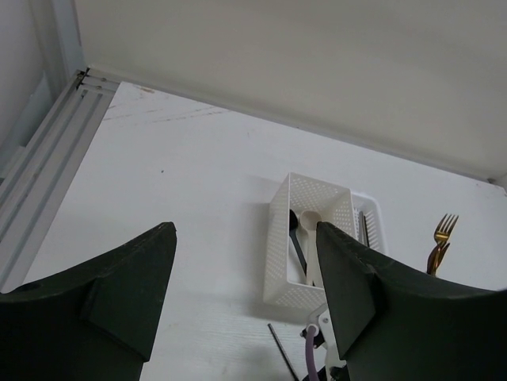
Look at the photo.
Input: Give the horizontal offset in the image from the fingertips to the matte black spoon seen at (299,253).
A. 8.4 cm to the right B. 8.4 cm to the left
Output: A
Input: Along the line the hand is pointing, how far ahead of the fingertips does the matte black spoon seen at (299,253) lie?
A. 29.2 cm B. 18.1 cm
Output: B
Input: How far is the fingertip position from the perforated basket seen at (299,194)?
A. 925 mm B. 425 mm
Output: B
